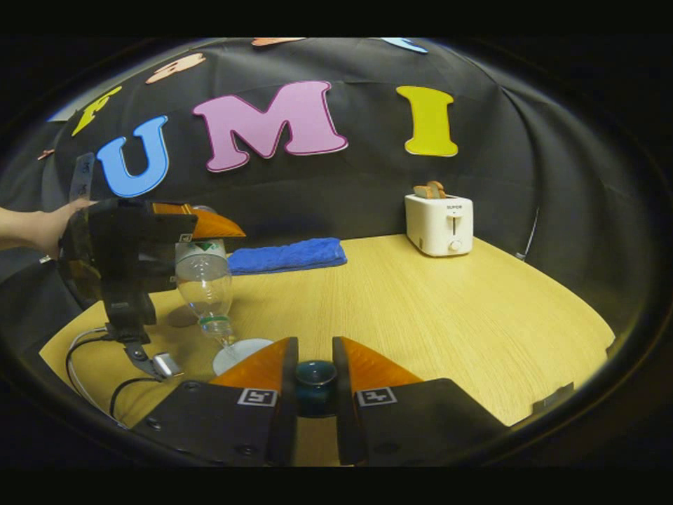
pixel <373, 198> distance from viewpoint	25.5 inches
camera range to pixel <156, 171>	19.5 inches
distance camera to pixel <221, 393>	2.4 inches
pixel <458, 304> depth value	12.7 inches
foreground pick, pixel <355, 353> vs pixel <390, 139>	pixel <355, 353>
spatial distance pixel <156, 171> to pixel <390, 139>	28.8 inches
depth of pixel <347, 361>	4.2 inches
